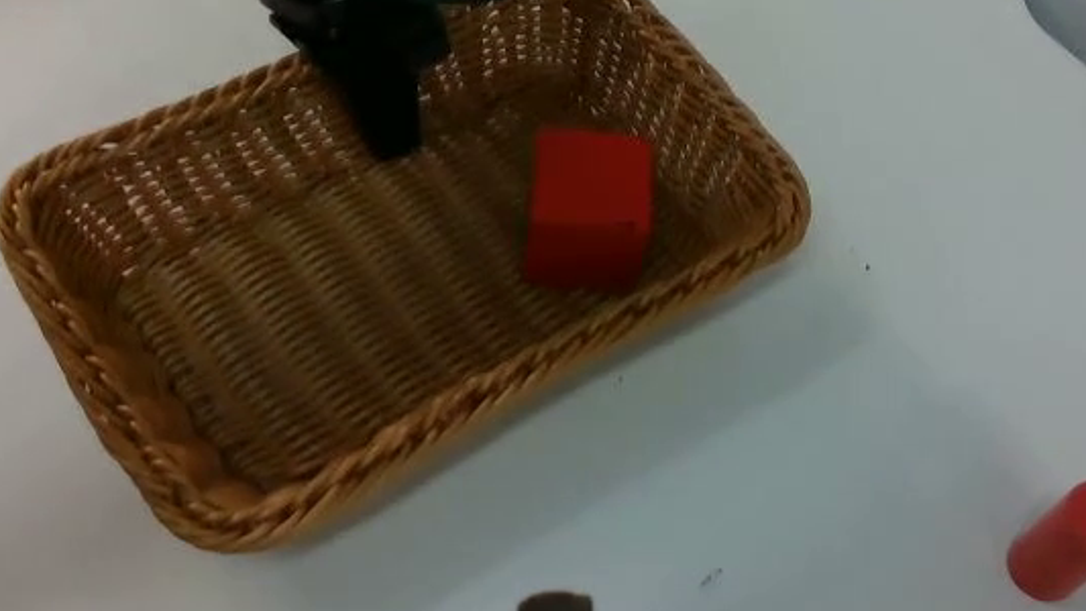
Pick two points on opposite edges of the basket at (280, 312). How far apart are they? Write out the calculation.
Physical span ~ 29.5 cm
Edges: (75, 396), (707, 65)
Span in the image = sqrt((707 - 75)**2 + (396 - 65)**2) = 713 px
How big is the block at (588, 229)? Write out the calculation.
Physical span ~ 6.7 cm
Edges: (583, 288), (598, 132)
Span in the image = sqrt((598 - 583)**2 + (288 - 132)**2) = 157 px
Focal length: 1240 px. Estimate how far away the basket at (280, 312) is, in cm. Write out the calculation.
Distance from the camera = focal length * physical span / span in the image = 1240 * 29.5 / 713 = 51.3 cm
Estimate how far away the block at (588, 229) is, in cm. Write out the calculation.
Distance from the camera = focal length * physical span / span in the image = 1240 * 6.7 / 157 = 52.9 cm
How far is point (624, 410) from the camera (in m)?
0.53
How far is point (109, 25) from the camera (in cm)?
61.6
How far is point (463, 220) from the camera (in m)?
0.56
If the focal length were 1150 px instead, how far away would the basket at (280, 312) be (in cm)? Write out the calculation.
Distance from the camera = focal length * physical span / span in the image = 1150 * 29.5 / 713 = 47.6 cm
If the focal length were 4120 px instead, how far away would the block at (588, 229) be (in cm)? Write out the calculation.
Distance from the camera = focal length * physical span / span in the image = 4120 * 6.7 / 157 = 175.8 cm
